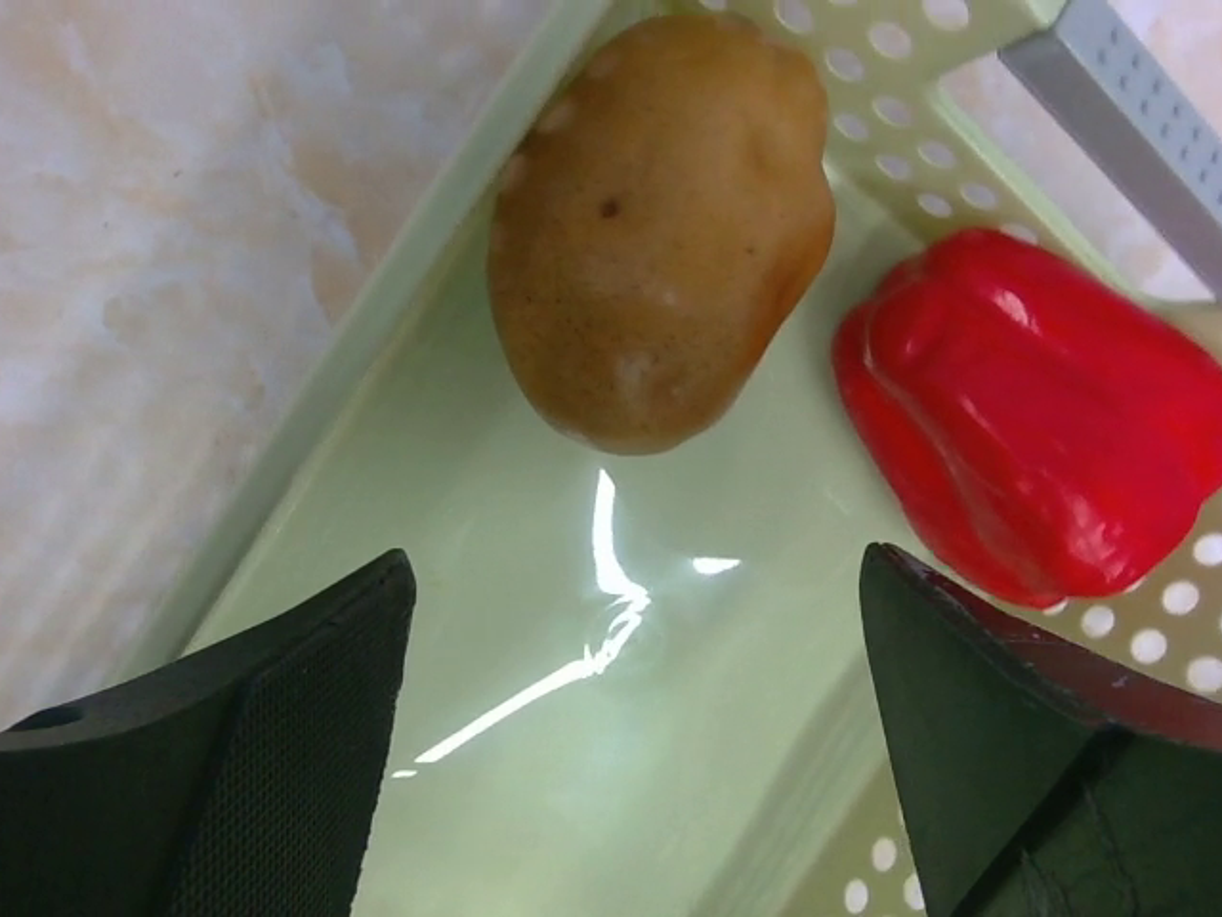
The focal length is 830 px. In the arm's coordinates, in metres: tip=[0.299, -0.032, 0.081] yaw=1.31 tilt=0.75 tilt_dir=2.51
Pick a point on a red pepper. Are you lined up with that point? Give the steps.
Red pepper: pixel (1047, 411)
Spot straight below the gripper: (559, 490)
Error right in the picture ≈ 0.092 m
Error up in the picture ≈ 0.024 m
Picture right, in the arm's axes = (cos(yaw), sin(yaw)) = (cos(1.31), sin(1.31)) = (0.258, 0.966)
Picture up, in the arm's axes = (-sin(yaw), cos(yaw)) = (-0.966, 0.258)
Move = error right · picture right + error up · picture up = 0.092 · (0.258, 0.966) + 0.024 · (-0.966, 0.258) = (0.001, 0.095) m
New position = tip + move = (0.299, -0.032) + (0.001, 0.095) = (0.300, 0.063) m
Length of the move = √(0.001² + 0.095²) = 0.095 m
Lined up (within 0.02 m)? 0.095 ≥ 0.02, so no
